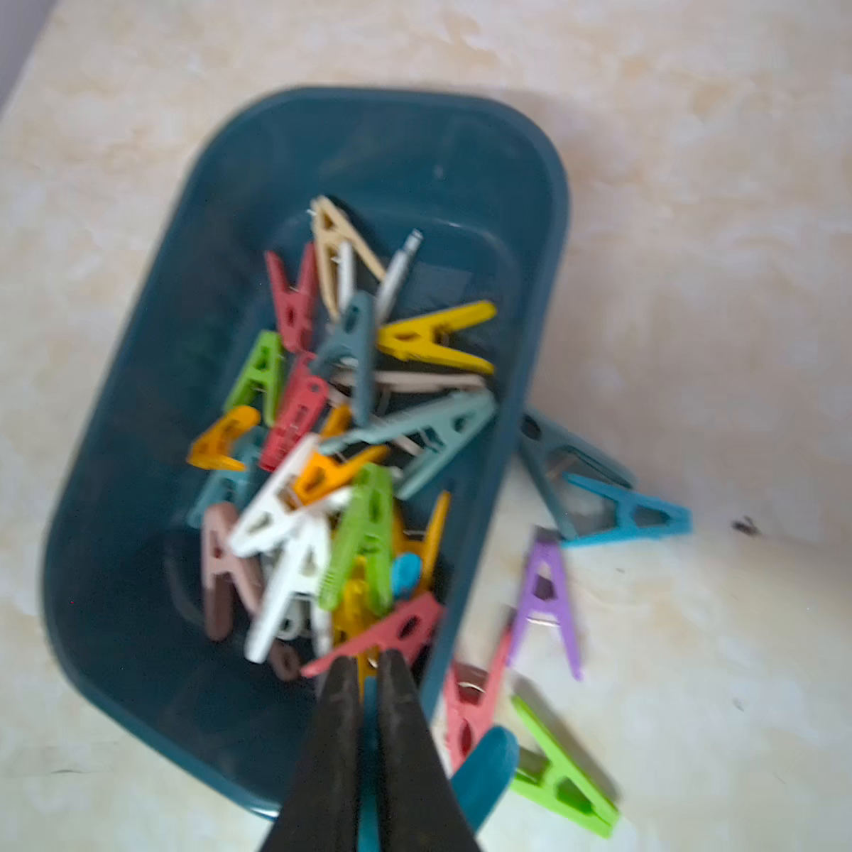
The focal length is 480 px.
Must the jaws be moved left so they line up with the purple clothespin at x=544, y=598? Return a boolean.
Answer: False
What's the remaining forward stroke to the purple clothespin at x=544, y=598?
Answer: In the gripper's forward direction, the gap from the tips to the purple clothespin at x=544, y=598 measures 8.1 centimetres.
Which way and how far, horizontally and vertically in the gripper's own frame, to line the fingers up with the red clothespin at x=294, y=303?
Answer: The sideways and vertical offset from the gripper's axis to the red clothespin at x=294, y=303 is 4.3 centimetres left and 2.7 centimetres up.
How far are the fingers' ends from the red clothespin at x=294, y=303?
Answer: The gap from the gripper tips to the red clothespin at x=294, y=303 is around 18.8 centimetres.
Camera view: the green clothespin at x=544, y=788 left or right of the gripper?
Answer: Relative to the end effector, the green clothespin at x=544, y=788 falls on the right.
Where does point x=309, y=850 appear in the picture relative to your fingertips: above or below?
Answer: Point x=309, y=850 appears below the fingertips in the picture.
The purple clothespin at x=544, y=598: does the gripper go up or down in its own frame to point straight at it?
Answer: For pointing at the purple clothespin at x=544, y=598, the required vertical shift in the gripper's frame is down.
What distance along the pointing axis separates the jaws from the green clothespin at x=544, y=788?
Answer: Looking down the gripper's axis, the fingertips are behind the green clothespin at x=544, y=788 by 4.0 centimetres.
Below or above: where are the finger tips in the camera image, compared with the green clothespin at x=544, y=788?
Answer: In the camera image, the finger tips are above the green clothespin at x=544, y=788.
